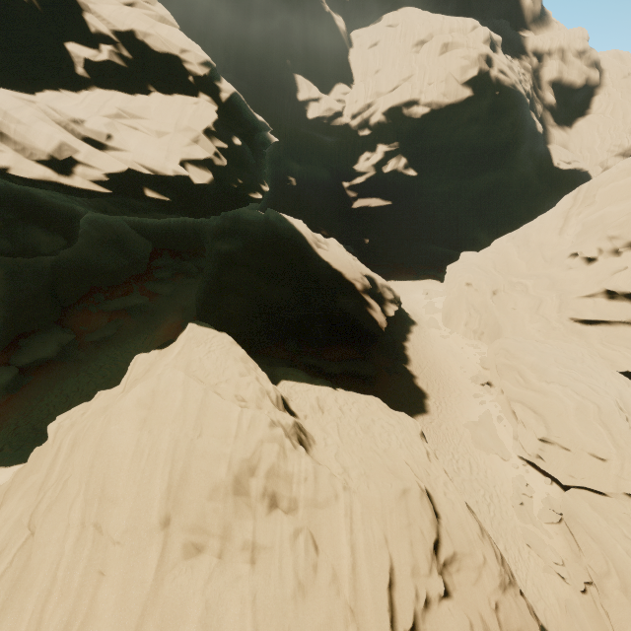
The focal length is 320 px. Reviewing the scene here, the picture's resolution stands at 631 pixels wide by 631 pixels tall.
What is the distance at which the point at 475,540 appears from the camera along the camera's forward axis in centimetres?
1077

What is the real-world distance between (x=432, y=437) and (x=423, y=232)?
46.9 metres

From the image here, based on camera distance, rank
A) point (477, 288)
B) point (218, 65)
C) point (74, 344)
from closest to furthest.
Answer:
point (74, 344) < point (477, 288) < point (218, 65)

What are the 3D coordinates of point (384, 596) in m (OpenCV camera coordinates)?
(1.79, 7.35, 8.23)

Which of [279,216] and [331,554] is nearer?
[331,554]

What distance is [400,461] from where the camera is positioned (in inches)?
470

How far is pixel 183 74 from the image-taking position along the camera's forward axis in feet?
54.0

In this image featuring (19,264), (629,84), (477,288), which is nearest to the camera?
(19,264)

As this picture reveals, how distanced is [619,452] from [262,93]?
61669 mm

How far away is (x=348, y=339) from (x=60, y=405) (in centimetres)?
2057

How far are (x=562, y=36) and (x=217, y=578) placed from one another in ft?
365

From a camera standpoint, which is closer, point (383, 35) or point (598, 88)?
point (383, 35)

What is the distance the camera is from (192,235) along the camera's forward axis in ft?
140

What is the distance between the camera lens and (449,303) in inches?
1438

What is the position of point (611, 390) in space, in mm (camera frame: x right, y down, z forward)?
(18679, 4755, 19891)

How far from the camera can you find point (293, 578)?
25.8 ft

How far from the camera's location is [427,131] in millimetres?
52781

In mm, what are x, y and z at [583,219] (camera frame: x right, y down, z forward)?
(24048, -8636, 28344)

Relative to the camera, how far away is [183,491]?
803 cm

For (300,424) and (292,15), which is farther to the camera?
(292,15)

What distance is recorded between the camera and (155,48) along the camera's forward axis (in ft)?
51.7

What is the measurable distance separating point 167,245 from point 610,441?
45.9 meters

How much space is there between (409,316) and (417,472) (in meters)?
27.6
